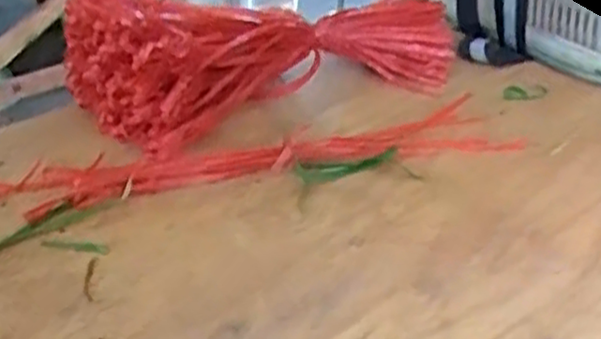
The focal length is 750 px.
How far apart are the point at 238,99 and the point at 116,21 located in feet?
0.407

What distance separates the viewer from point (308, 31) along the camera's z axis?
65.3 cm

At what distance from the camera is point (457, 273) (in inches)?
17.63

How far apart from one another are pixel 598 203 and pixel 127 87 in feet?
1.117

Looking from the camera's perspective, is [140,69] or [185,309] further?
[140,69]

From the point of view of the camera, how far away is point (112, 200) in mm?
499

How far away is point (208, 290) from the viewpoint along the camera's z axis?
431mm

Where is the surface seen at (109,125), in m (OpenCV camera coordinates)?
(-0.142, -0.033, 0.555)

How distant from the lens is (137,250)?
46.6 centimetres

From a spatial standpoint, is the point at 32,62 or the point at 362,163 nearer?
the point at 362,163

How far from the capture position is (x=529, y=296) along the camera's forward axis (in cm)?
43.0

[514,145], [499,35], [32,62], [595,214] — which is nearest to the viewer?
[595,214]

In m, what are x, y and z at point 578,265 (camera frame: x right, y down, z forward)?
(0.169, 0.058, 0.454)

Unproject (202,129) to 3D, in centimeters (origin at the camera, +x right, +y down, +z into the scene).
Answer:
(-7.5, -3.1, 57.1)

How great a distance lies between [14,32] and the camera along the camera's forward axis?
4.032ft

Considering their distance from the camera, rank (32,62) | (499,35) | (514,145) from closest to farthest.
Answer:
(514,145), (499,35), (32,62)

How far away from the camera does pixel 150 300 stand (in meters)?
0.433

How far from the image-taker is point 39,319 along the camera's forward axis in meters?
0.413

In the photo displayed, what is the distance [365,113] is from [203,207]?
7.23 inches

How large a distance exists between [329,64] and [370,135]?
0.113 meters

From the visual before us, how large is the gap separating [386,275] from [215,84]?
8.42 inches

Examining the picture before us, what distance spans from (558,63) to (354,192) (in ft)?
0.960
